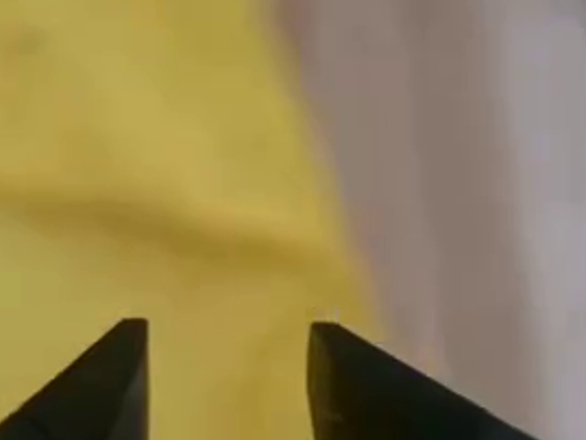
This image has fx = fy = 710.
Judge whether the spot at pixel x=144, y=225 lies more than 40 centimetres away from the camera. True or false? False.
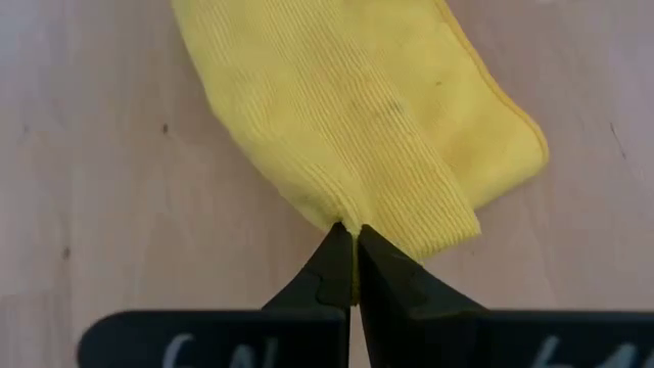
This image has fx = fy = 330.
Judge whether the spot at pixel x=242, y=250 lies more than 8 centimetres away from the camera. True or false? True.
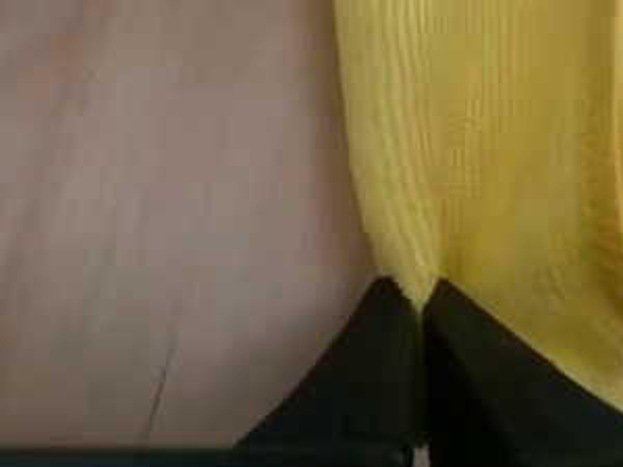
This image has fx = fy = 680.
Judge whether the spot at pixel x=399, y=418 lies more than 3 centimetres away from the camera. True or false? True.
